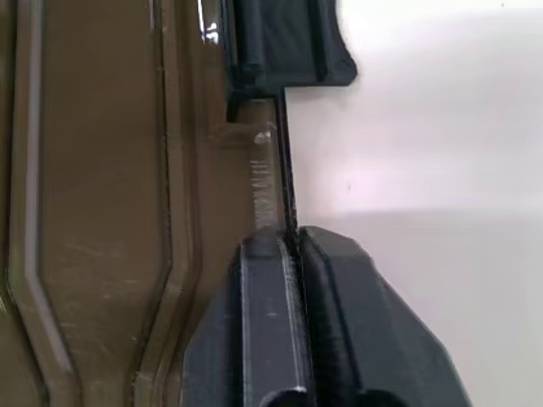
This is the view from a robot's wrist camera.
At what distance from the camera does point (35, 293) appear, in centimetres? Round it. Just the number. 9
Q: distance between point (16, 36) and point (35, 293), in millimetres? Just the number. 57
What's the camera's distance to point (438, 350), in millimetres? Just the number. 65
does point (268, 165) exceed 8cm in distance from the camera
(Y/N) Y
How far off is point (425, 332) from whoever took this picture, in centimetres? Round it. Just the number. 7
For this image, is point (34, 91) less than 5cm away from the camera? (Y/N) N
